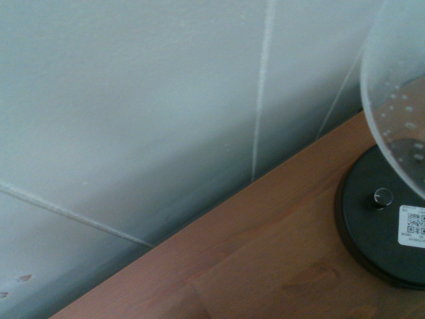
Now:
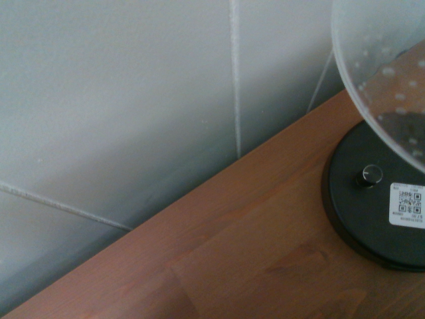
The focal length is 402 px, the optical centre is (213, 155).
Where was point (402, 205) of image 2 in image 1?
[410, 226]
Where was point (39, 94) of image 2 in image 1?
[97, 126]
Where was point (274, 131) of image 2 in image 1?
[286, 152]
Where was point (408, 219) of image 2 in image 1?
[416, 240]
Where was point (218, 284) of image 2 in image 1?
[236, 299]
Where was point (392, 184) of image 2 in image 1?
[401, 206]
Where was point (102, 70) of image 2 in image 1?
[150, 105]
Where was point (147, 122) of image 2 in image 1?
[178, 147]
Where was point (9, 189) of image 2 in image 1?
[55, 208]
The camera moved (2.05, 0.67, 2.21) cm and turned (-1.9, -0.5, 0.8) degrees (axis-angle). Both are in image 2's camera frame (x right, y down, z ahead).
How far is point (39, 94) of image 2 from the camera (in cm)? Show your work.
Match in image 1: (97, 126)
Lens distortion: small
Without the rotation = (97, 126) rotated by (1.9, 0.5, -0.8) degrees = (100, 114)
Disparity in x = 100 - 39 = 61 px
Pixels from centre = 100 - 213 = -113 px
Depth = (focal length * move right - pixels from centre * move ahead) / disparity = (402 * 2.05 - (-113) * 2.21) / 61 = (824.1 - (-249.73)) / 61 = 1073.83 / 61 = 17.6 cm
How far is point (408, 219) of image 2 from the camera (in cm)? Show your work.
Match in image 1: (416, 240)
Lens distortion: small
Without the rotation = (416, 240) rotated by (1.9, 0.5, -0.8) degrees = (420, 224)
Disparity in x = 420 - 408 = 12 px
Pixels from centre = 420 - 213 = 207 px
Depth = (focal length * move right - pixels from centre * move ahead) / disparity = (402 * 2.05 - 207 * 2.21) / 12 = (824.1 - 457.47) / 12 = 366.63 / 12 = 30.6 cm
